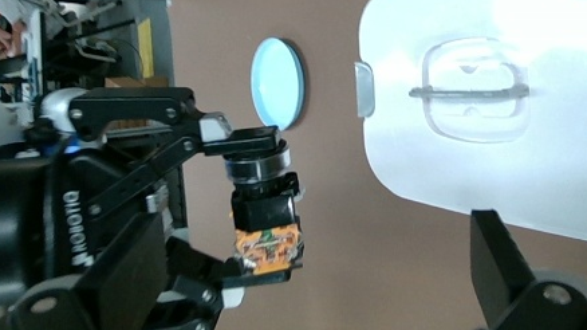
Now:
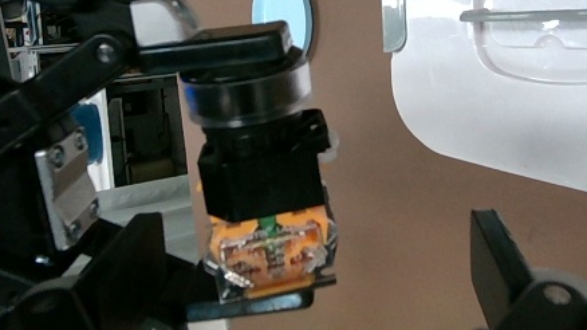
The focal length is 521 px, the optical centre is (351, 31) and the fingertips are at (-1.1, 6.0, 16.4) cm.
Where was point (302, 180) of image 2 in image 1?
[284, 210]
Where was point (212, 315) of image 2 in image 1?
[236, 285]
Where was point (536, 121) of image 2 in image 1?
[465, 170]
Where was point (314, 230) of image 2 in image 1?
[291, 237]
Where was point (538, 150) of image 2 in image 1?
[467, 192]
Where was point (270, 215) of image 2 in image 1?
[268, 229]
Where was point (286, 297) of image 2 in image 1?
[275, 274]
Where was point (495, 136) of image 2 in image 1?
[438, 182]
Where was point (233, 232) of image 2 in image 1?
[249, 238]
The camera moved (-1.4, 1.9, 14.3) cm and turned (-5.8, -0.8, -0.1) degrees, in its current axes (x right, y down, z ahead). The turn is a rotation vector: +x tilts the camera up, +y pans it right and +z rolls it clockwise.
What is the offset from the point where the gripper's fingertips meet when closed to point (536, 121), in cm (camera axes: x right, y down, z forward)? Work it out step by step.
Match in image 1: (465, 170)
Lens distortion: small
Corrected for the turn = (465, 170) rotated by (5.8, 0.8, 0.1) degrees = (470, 115)
Shift in x = 470 - 536 = -66 px
Pixels from centre = 470 - 351 = 119 px
Depth = (focal length * move right - pixels from centre * move ahead) / shift = (521 * (-1.4) - 119 * 14.3) / (-66) = (-729.4 - 1701.7) / (-66) = -2431.1 / (-66) = 36.8 cm
Right of the camera = (x - centre x) * depth / focal length = (536 - 351) * 36.8 / 521 = 13.1 cm
Down from the camera = (y - centre y) * depth / focal length = (121 - 31) * 36.8 / 521 = 6.4 cm
Offset = (right, down, depth) - fingertips = (13.1, 6.4, 36.8) - (-1.1, 6.0, 16.4) = (14.2, 0.4, 20.4) cm
Between the fingers? no
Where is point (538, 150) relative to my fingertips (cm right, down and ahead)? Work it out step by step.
Match in image 1: (467, 192)
Lens distortion: small
Corrected for the turn = (467, 192) rotated by (5.8, 0.8, 0.1) degrees = (471, 136)
Shift in x = 471 - 538 = -67 px
Pixels from centre = 471 - 351 = 120 px
Depth = (focal length * move right - pixels from centre * move ahead) / shift = (521 * (-1.4) - 120 * 14.3) / (-67) = (-729.4 - 1716) / (-67) = -2445.4 / (-67) = 36.5 cm
Right of the camera = (x - centre x) * depth / focal length = (538 - 351) * 36.5 / 521 = 13.1 cm
Down from the camera = (y - centre y) * depth / focal length = (150 - 31) * 36.5 / 521 = 8.3 cm
Offset = (right, down, depth) - fingertips = (13.1, 8.3, 36.5) - (-1.1, 6.0, 16.4) = (14.2, 2.3, 20.1) cm
Between the fingers? no
